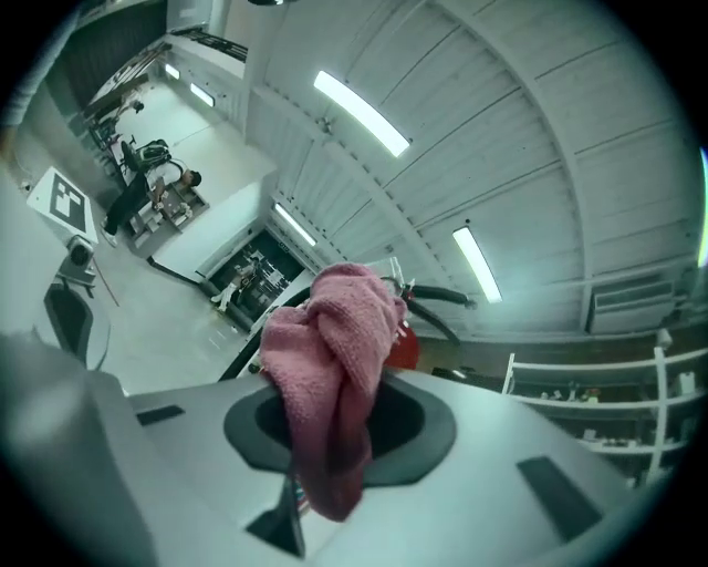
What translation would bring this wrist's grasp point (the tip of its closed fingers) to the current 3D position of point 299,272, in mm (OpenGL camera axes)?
(-1591, 353, -5091)

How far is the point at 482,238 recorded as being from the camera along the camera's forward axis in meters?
1.818

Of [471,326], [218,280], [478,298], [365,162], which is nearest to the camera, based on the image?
[365,162]

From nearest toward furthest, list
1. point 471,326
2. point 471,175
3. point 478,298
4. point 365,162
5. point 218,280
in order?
1. point 471,175
2. point 365,162
3. point 478,298
4. point 471,326
5. point 218,280

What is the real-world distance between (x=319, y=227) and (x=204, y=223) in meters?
2.402

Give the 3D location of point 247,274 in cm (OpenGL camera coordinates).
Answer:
(-303.2, 24.7, -452.4)

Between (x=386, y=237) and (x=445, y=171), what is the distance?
147.3 cm

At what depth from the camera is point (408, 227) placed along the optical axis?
2.346 metres

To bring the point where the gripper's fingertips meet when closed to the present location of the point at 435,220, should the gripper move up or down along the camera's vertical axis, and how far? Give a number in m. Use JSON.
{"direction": "up", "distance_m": 0.902}

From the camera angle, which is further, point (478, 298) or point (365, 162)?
point (478, 298)

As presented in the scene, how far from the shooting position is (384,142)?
1.337 m

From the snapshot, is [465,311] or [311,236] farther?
[311,236]

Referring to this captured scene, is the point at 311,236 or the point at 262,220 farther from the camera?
the point at 262,220

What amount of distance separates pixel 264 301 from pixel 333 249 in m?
2.565

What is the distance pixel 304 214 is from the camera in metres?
3.741

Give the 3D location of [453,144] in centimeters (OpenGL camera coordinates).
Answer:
(107.7, 143.4, -128.1)

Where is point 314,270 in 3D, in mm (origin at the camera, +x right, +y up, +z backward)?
(-1079, 361, -5126)

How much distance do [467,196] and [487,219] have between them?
0.383 metres

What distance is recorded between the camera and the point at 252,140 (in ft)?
8.670

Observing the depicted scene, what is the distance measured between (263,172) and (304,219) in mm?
1418

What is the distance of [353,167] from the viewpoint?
6.743 ft

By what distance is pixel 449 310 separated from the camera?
321.0 centimetres

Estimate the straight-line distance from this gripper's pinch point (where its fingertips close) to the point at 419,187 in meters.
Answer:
2.350

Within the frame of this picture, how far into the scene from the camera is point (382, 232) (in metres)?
2.835

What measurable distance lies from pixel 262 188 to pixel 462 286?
4374 millimetres

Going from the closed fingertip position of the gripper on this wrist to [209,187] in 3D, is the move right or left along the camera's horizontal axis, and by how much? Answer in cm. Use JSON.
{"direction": "left", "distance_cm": 246.0}

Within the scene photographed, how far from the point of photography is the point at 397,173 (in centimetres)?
189.6
